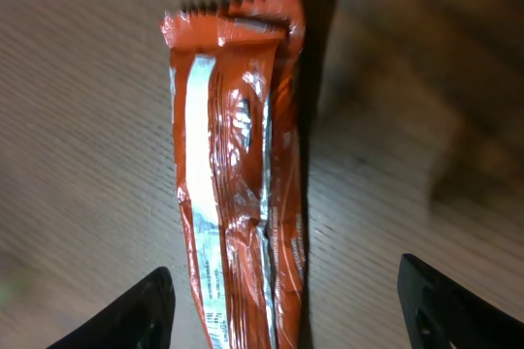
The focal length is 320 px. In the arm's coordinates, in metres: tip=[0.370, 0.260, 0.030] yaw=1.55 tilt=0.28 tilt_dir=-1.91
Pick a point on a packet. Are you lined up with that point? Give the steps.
Packet: pixel (235, 48)
Where the gripper would land: (294, 244)
Error right in the picture: about -0.018 m
Error up in the picture: about 0.069 m
Picture right, in the arm's axes = (cos(yaw), sin(yaw)) = (cos(1.55), sin(1.55)) = (0.021, 1.000)
Picture up, in the arm's axes = (-sin(yaw), cos(yaw)) = (-1.000, 0.021)
Move = error right * picture right + error up * picture up = -0.018 * (0.021, 1.000) + 0.069 * (-1.000, 0.021) = (-0.069, -0.017) m
Target = tip + move = (0.370, 0.260) + (-0.069, -0.017) = (0.301, 0.243) m
Distance to move = sqrt((-0.069)^2 + (-0.017)^2) = 0.071 m
Lined up (within 0.02 m)? 0.071 >= 0.02, so no
